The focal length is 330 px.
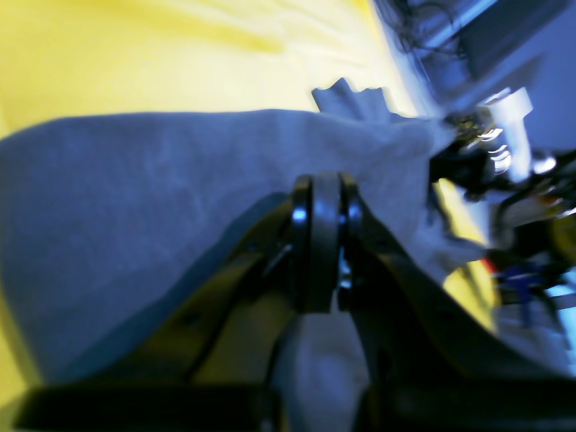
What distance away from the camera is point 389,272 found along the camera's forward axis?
77mm

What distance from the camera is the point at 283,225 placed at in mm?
97

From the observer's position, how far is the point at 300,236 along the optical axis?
0.328ft

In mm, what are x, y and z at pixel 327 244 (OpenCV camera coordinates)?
(12, 9, 99)

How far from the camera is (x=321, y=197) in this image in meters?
0.101

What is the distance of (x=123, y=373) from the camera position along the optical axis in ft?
0.178

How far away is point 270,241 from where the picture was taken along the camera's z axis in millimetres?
91

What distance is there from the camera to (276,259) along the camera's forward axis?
0.090 m

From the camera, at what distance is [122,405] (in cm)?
4.0

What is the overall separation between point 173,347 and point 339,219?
0.059 m

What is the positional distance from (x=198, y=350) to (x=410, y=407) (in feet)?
0.119

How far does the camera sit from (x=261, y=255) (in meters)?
0.086

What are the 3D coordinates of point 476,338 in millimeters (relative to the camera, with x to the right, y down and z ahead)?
(35, 23, 57)

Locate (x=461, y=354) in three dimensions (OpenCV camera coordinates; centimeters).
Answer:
(3.0, 2.4, 5.3)
